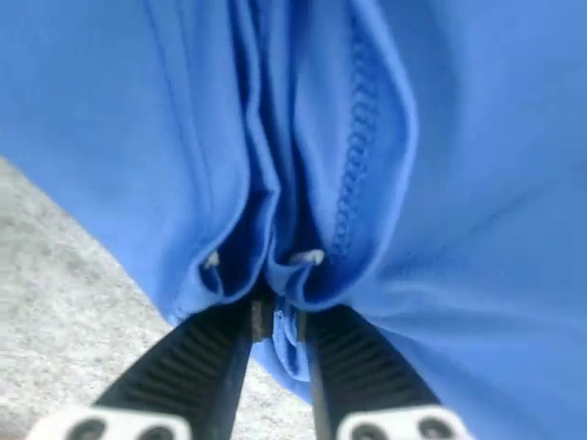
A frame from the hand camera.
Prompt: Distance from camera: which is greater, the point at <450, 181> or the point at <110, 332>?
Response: The point at <110, 332>, by depth.

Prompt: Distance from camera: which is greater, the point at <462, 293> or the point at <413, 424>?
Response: The point at <462, 293>, by depth.

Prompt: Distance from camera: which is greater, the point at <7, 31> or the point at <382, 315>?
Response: The point at <382, 315>, by depth.

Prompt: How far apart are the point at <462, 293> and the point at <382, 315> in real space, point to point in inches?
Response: About 1.0 inches, straight-line.

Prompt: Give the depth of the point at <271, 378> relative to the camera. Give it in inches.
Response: Its depth is about 6.1 inches.

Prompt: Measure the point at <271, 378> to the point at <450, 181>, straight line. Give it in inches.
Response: Looks like 3.8 inches.

